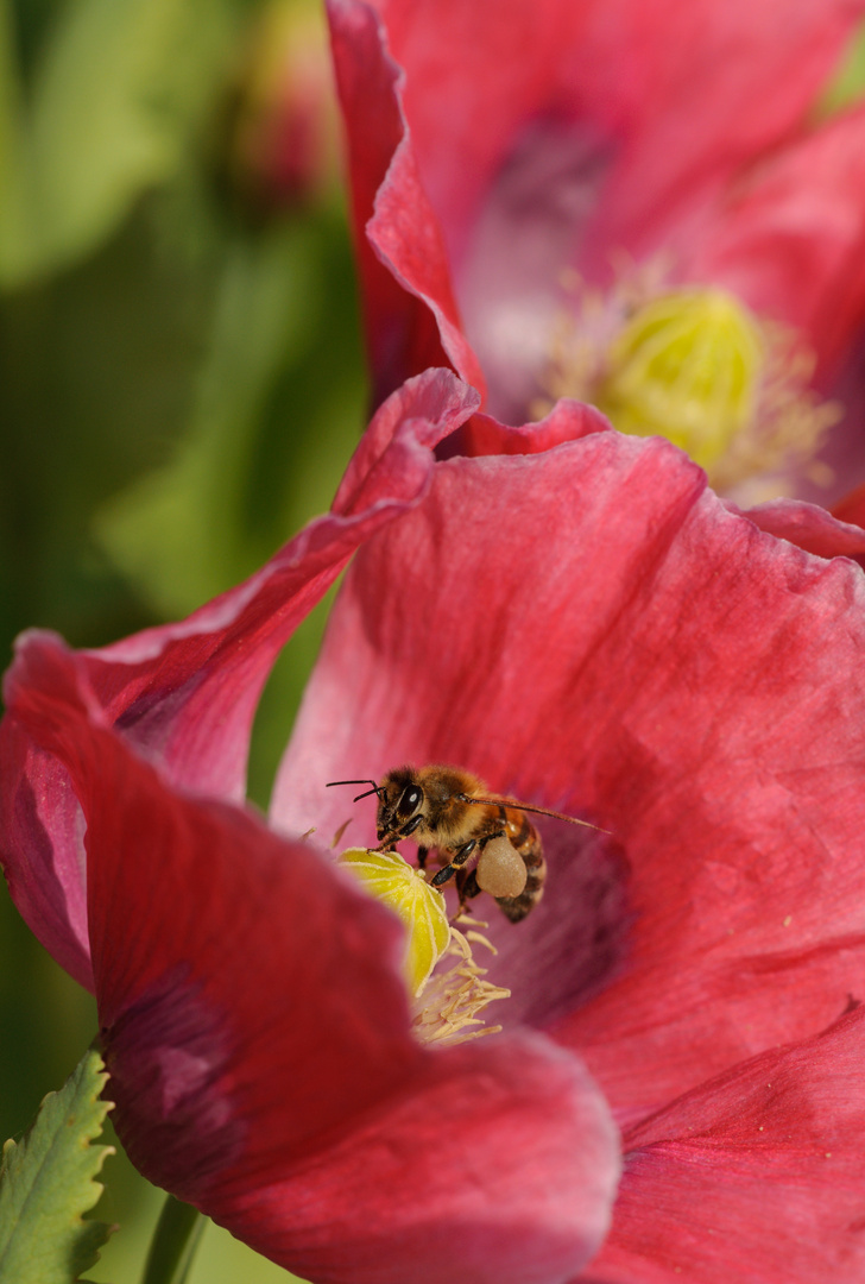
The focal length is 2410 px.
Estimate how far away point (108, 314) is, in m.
0.224
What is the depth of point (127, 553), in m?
0.224
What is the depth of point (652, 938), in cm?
15.4
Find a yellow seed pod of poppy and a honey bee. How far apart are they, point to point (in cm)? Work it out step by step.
Yellow seed pod of poppy: pixel (686, 371), depth ≈ 20.8 cm
Honey bee: pixel (466, 834), depth ≈ 15.9 cm
Gap in the image plane ≈ 4.1 cm
Depth gap = 20.8 - 15.9 = 4.9 cm
Distance = sqrt(gap in the image plane^2 + depth gap^2) = sqrt(4.1^2 + 4.9^2) = 6.4 cm
